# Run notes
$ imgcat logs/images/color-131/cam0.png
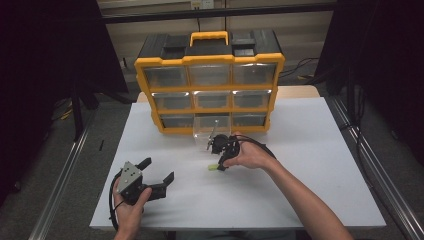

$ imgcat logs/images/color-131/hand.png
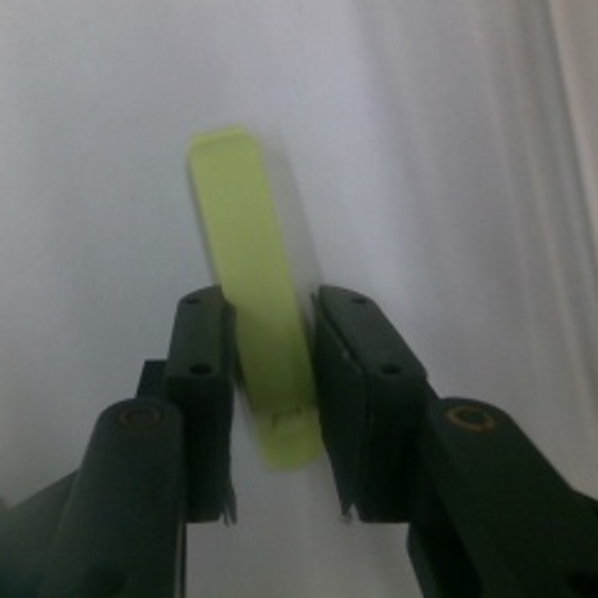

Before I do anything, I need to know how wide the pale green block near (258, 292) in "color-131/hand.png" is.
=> 0.01 m.
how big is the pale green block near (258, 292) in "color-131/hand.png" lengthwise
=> 0.06 m.
